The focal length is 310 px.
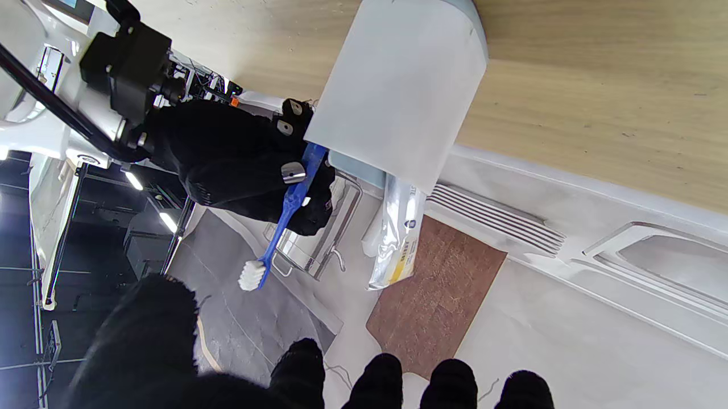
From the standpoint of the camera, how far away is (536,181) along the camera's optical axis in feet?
1.438

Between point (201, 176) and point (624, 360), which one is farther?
point (624, 360)

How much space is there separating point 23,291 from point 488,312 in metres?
3.738

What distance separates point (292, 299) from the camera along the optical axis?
0.697 metres

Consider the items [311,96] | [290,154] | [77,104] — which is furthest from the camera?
[311,96]

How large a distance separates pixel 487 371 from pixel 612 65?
43.7cm

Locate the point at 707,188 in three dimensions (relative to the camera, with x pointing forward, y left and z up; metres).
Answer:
(0.280, -0.324, 0.026)

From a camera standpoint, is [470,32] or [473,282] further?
[473,282]

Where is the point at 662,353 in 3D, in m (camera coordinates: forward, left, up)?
(0.369, -0.370, -0.165)

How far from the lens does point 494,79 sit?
263mm

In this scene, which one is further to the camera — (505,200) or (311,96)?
(311,96)

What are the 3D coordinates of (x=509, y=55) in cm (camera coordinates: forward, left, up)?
(22.2, -11.0, 11.6)

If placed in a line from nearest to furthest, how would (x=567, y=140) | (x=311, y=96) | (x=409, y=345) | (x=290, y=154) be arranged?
(x=290, y=154) → (x=567, y=140) → (x=409, y=345) → (x=311, y=96)

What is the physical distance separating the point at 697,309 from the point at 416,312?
0.342 metres

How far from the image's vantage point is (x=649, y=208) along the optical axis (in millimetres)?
356

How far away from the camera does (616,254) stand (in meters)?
0.381

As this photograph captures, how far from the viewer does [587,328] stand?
41.2cm

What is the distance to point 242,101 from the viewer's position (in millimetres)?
1065

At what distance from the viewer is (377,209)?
627 millimetres

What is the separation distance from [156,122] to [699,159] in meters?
0.413

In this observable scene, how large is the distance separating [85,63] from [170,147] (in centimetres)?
6.4

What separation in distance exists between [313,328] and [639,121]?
1.953 feet

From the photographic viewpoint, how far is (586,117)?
0.841 ft
